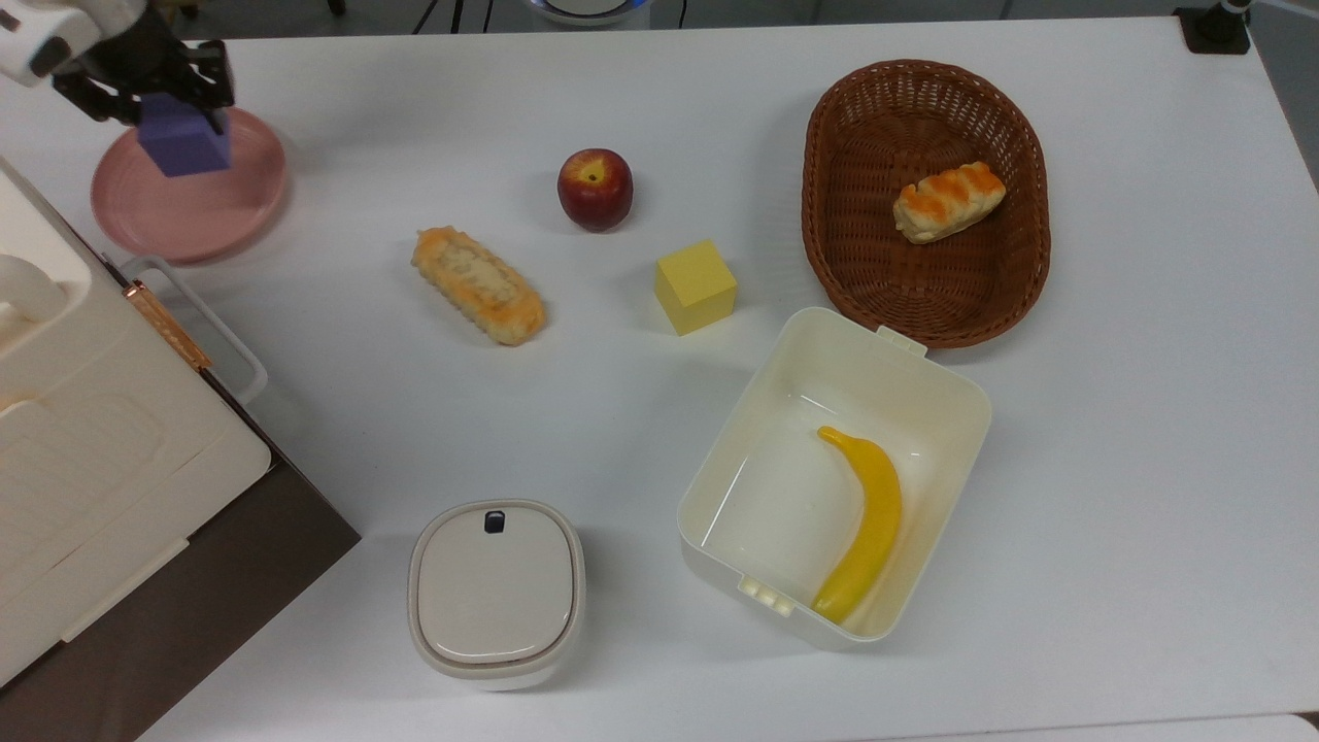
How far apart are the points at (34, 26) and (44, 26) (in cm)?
0.8
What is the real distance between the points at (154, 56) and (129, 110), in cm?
9.8
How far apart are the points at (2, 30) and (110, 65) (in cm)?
7.8
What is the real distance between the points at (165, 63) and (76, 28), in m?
0.10
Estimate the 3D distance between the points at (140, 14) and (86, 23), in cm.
5.3
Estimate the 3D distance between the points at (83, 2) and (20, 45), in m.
0.05
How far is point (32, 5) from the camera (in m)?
0.64
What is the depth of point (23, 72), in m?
0.65
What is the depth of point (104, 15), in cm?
66.9
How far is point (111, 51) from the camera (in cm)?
70.6
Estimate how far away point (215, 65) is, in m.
0.78
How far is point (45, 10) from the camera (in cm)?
64.5
